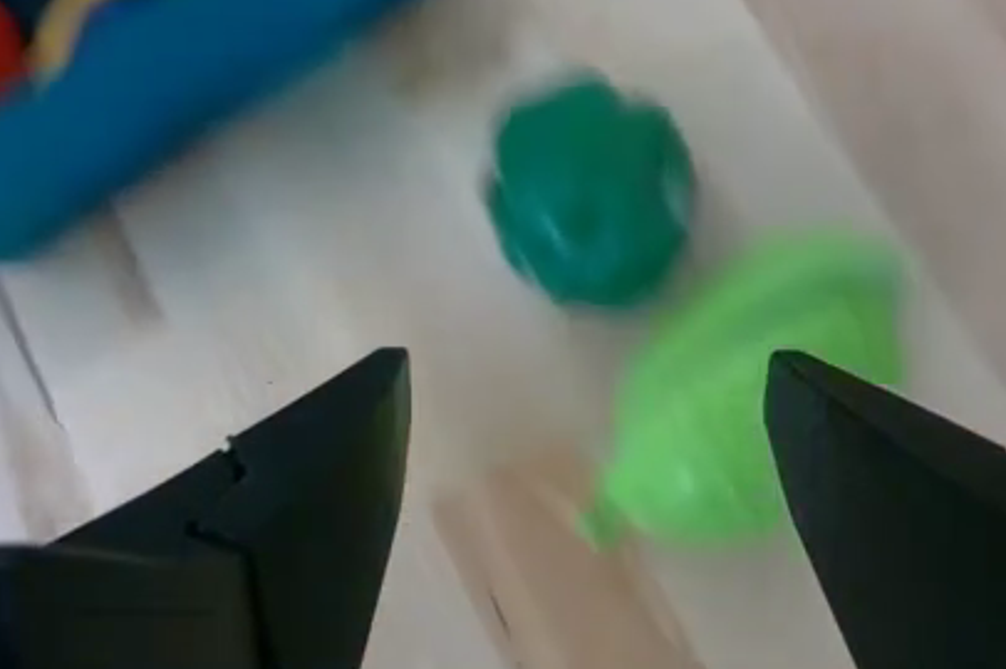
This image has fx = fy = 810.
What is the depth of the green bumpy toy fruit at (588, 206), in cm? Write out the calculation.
Physical span: about 5.3 cm
Edges: (571, 303), (610, 84)
Apparent span = sqrt((610 - 571)^2 + (303 - 84)^2) = 222 px
Distance from the camera = focal length * physical span / apparent span = 810 * 5.3 / 222 = 19.3 cm
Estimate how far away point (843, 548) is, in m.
0.09
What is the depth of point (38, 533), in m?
0.24
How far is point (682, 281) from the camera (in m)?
0.21
